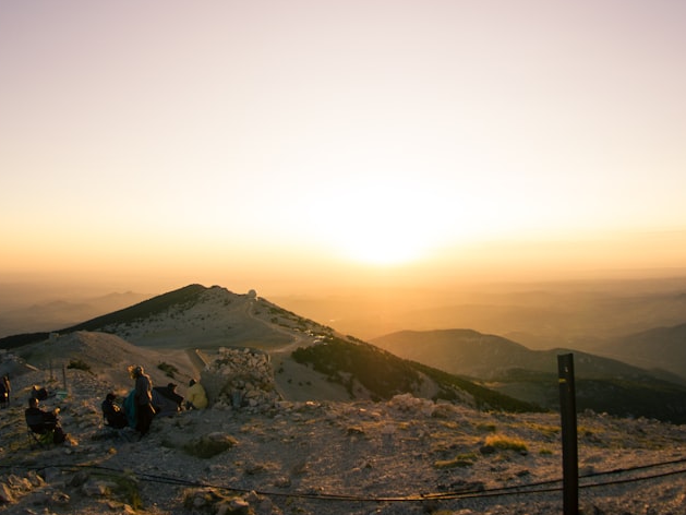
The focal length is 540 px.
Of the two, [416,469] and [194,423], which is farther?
[194,423]

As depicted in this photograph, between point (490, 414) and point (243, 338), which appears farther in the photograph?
point (243, 338)

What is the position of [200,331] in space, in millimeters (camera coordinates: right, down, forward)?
(-13953, 7223, 54401)

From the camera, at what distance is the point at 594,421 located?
26766mm

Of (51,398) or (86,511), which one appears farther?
(51,398)

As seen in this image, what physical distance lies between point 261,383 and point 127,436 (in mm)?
7560

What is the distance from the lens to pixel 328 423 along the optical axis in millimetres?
20627

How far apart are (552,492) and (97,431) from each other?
15.2 m

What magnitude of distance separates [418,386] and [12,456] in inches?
1275

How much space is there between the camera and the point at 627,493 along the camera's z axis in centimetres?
1162

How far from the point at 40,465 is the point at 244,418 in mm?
7735

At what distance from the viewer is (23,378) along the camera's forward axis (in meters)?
30.4

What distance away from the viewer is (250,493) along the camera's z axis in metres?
13.8

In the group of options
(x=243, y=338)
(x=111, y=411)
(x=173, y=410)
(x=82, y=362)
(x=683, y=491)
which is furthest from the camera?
(x=243, y=338)

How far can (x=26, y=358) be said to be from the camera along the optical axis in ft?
123

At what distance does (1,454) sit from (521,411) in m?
30.6

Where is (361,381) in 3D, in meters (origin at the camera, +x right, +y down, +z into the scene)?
(1.44, 9.40, 42.17)

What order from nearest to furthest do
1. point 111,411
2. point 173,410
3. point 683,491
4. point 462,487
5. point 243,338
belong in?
point 683,491, point 462,487, point 111,411, point 173,410, point 243,338

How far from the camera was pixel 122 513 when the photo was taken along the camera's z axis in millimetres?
12461

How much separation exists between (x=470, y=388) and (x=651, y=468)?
3676cm

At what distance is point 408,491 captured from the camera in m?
13.8

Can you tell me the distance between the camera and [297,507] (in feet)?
43.4

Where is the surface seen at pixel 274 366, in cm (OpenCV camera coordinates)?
(-480, 765, 3918)
